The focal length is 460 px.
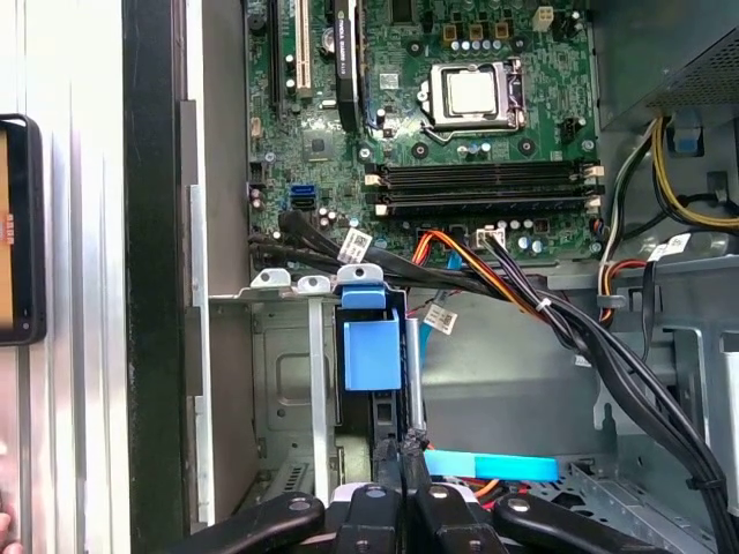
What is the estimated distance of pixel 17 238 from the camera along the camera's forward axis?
0.321 metres

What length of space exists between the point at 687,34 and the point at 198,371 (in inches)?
11.42

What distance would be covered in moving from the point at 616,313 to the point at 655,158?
0.107 m

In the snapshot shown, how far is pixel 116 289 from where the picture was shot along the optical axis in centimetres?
33.3

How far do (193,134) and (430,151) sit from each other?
19.0 cm

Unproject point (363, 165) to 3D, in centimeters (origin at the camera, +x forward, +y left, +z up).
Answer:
(31.8, 0.4, 8.1)

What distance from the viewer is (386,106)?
320 mm

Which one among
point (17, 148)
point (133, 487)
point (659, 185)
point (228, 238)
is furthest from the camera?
point (17, 148)

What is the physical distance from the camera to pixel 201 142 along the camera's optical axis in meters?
0.167

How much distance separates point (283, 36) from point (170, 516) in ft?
0.992

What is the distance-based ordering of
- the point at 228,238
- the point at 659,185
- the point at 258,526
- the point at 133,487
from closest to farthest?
the point at 258,526 → the point at 133,487 → the point at 228,238 → the point at 659,185

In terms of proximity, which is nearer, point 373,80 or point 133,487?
point 133,487

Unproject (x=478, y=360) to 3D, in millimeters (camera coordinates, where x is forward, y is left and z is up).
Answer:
(329, -79, -57)

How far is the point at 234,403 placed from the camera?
0.889 feet

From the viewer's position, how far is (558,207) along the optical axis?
0.307 metres

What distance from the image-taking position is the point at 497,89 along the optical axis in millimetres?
318

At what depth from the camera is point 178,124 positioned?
162mm

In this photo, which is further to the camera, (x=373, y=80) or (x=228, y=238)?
(x=373, y=80)

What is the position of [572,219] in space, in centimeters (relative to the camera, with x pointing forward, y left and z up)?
(31.8, -14.2, 4.4)

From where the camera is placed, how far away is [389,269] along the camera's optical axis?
249mm

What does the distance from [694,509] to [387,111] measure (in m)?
0.300

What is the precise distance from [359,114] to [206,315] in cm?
17.9

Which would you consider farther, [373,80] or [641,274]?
[373,80]
